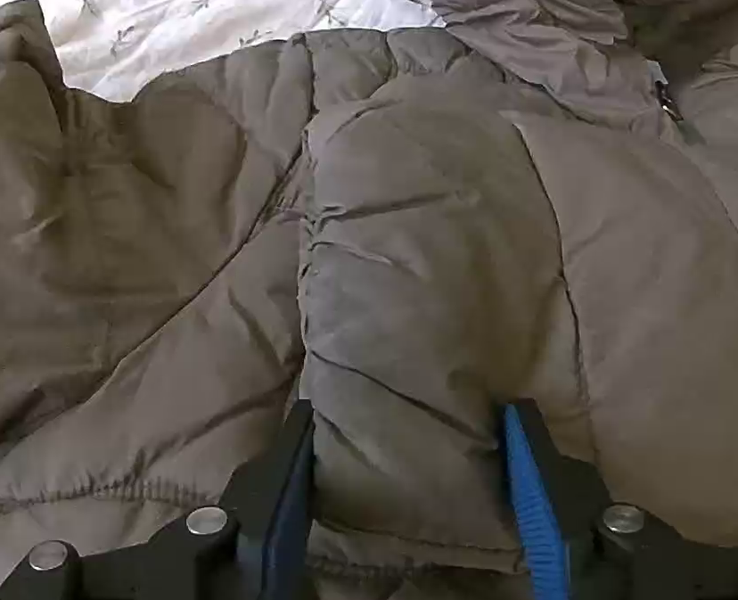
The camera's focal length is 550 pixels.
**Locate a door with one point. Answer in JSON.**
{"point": null}

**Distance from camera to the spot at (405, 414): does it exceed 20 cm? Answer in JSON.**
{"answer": false}

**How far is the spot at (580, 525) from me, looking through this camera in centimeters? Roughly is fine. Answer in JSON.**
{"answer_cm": 8}

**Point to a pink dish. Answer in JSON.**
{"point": null}

